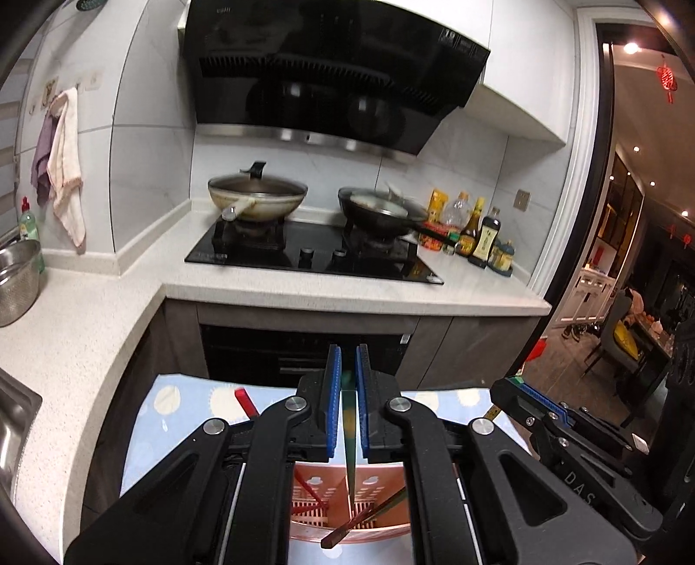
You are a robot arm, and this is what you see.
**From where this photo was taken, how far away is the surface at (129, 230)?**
About 511mm.

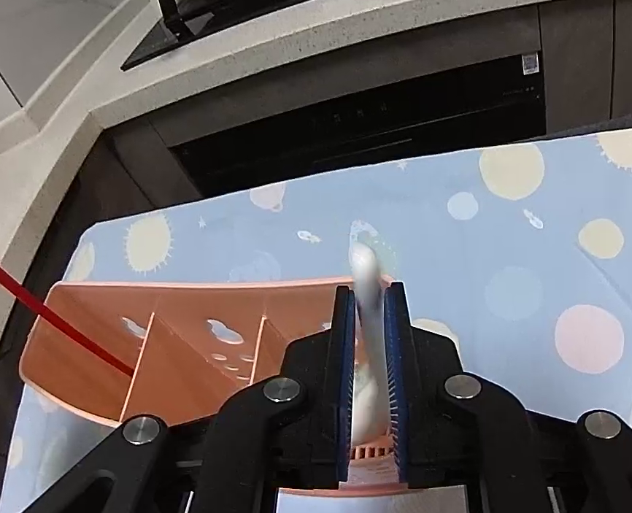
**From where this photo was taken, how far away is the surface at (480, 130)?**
About 644mm.

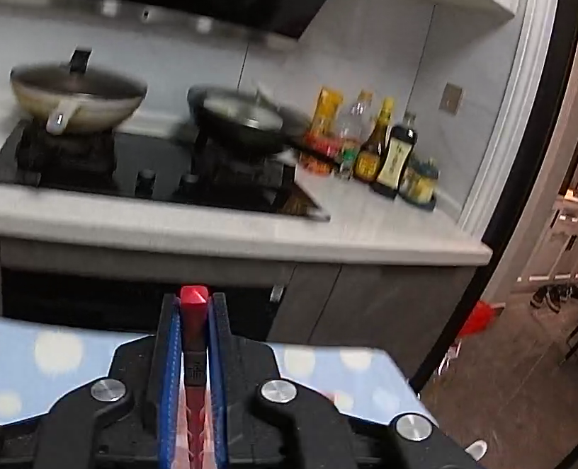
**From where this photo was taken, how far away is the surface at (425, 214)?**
About 1309mm.

